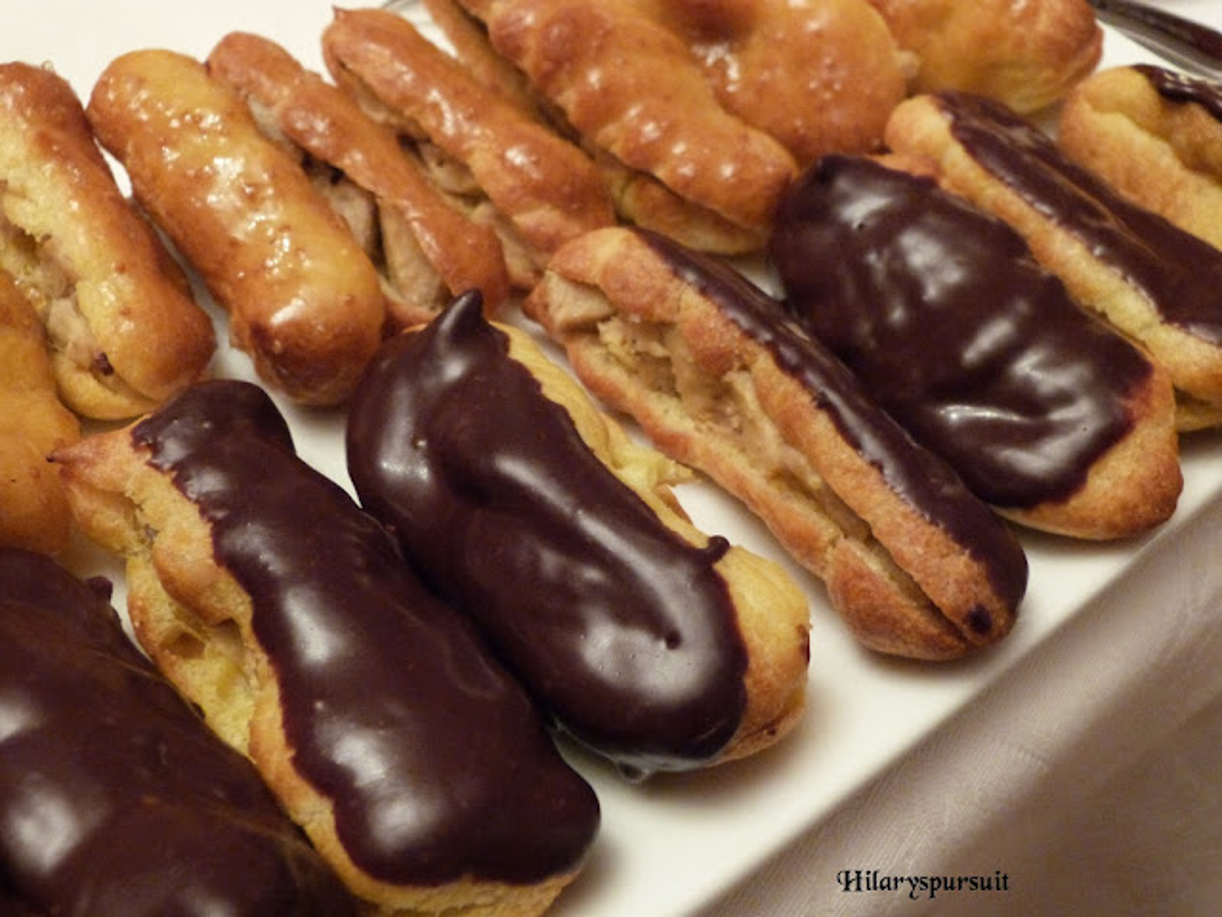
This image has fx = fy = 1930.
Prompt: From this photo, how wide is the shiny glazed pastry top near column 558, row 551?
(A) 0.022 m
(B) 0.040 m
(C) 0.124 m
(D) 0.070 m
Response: (B)

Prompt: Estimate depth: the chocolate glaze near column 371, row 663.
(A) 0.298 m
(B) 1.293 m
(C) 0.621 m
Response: (A)

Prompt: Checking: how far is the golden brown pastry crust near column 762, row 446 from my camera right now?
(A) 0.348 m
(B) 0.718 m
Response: (A)

